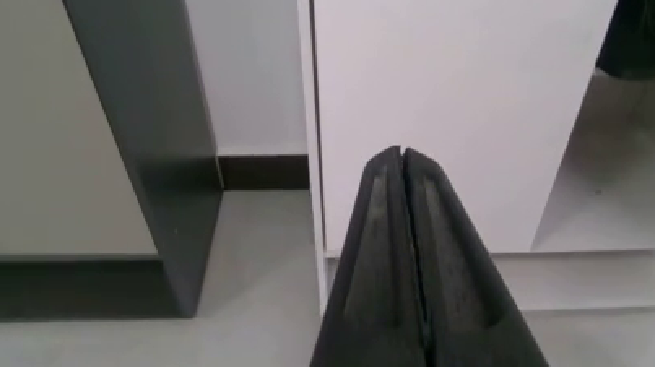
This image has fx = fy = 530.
Prompt: Tell me if the point at (x=130, y=96) is farther away than the point at (x=90, y=346). Answer yes or no.
Response: no

Prompt: What's the range from the camera to the point at (x=155, y=182)?
Response: 24.3 inches

Prompt: From where this photo was taken, how far away is the point at (x=347, y=103)?
Response: 19.6 inches

